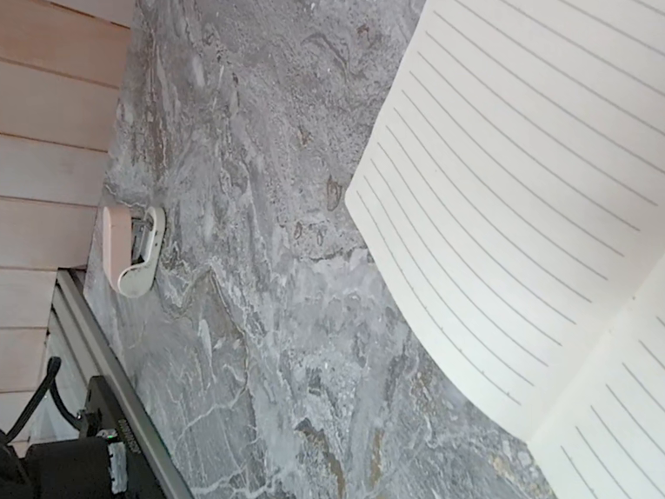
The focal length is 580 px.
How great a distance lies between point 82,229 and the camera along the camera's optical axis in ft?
2.340

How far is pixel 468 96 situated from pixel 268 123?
0.158 meters

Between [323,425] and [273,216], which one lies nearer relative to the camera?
[323,425]

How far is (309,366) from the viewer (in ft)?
0.978

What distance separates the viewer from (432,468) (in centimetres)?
22.7

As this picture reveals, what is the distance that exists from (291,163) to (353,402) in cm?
12.7

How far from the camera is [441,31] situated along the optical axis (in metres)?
0.237

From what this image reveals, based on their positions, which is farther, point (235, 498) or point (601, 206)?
point (235, 498)

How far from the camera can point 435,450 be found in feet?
0.740

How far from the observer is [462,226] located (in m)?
0.222

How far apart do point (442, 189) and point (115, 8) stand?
0.546m

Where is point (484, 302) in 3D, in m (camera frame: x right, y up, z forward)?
(0.056, -0.018, 0.211)

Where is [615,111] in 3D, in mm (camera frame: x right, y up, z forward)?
(89, 40, 172)

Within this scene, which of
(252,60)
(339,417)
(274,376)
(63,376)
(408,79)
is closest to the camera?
(408,79)

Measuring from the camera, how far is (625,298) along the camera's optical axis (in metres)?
0.168

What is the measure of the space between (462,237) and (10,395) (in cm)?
69.1

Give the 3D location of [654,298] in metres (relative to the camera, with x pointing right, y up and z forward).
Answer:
(0.093, -0.013, 0.161)

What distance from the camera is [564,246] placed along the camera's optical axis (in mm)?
185

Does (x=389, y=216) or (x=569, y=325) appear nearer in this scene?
(x=569, y=325)

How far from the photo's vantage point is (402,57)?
0.842ft

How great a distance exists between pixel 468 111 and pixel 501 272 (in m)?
0.061

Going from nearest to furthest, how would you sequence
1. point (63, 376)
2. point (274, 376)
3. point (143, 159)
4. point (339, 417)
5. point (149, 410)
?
point (339, 417), point (274, 376), point (149, 410), point (143, 159), point (63, 376)

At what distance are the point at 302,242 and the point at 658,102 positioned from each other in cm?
19.0
